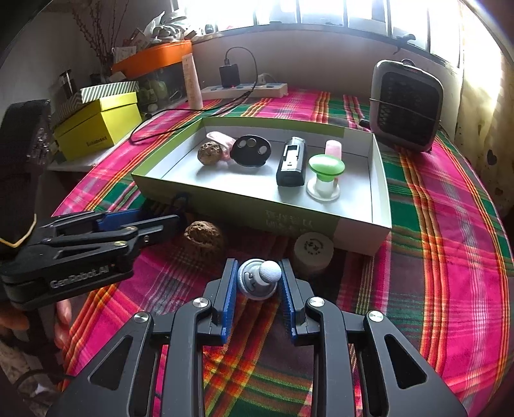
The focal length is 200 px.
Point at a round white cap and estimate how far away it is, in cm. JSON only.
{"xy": [313, 248], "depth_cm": 12.5}
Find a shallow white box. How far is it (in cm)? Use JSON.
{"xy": [380, 205], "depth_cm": 13.7}
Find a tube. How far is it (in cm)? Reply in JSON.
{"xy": [192, 81], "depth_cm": 36.0}
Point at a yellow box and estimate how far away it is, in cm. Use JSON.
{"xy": [99, 125], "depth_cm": 32.3}
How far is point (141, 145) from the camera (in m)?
0.322
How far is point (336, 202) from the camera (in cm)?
17.1
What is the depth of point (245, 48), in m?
0.463
